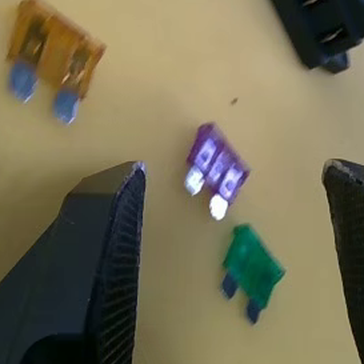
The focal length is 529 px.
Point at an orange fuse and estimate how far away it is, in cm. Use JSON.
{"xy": [52, 56], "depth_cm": 10.2}
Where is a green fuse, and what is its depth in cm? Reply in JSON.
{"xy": [252, 270], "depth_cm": 13.4}
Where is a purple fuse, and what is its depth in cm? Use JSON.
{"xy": [217, 167], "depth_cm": 13.4}
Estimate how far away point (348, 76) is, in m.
0.243
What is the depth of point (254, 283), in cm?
13.3
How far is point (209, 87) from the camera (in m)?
0.148
